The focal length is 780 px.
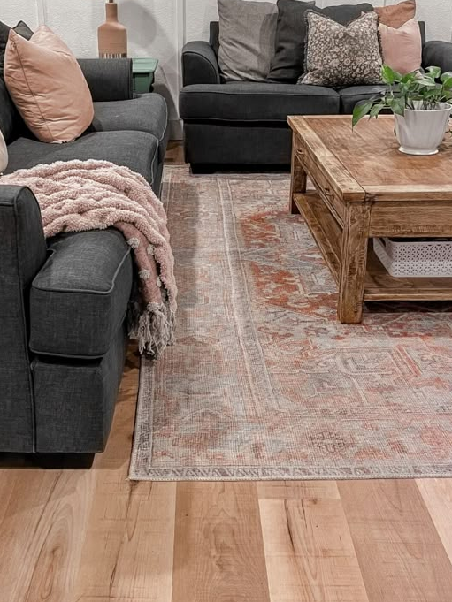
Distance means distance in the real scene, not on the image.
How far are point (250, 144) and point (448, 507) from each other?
2991 mm

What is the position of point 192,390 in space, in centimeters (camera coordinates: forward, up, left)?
(225, -26, 10)

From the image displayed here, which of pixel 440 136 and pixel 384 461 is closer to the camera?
pixel 384 461

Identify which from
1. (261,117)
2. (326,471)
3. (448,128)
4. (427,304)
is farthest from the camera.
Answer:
(261,117)

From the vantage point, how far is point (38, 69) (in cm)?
309

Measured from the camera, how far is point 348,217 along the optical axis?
8.41 feet

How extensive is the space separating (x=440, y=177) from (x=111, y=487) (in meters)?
1.61

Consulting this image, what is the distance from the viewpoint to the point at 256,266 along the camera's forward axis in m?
3.19

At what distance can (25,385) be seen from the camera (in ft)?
5.87

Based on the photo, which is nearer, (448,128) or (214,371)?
(214,371)

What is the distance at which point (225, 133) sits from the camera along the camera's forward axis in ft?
14.4

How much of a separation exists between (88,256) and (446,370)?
1.16m

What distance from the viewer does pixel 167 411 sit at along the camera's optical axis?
7.00 feet

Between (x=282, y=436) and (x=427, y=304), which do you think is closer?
(x=282, y=436)

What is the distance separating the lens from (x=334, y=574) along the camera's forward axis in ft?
5.21

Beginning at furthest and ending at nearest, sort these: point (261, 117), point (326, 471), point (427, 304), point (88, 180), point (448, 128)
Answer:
point (261, 117) > point (448, 128) > point (427, 304) > point (88, 180) > point (326, 471)

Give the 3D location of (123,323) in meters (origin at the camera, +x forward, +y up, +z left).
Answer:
(2.21, -0.06, 0.29)

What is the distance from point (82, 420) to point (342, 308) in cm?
117

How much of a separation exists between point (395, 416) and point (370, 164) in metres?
1.12

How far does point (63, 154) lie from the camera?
2.90 metres

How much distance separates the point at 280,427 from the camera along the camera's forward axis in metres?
2.07

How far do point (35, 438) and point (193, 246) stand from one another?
5.55 feet

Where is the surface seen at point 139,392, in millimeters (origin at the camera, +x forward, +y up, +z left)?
(2240, -265, 250)
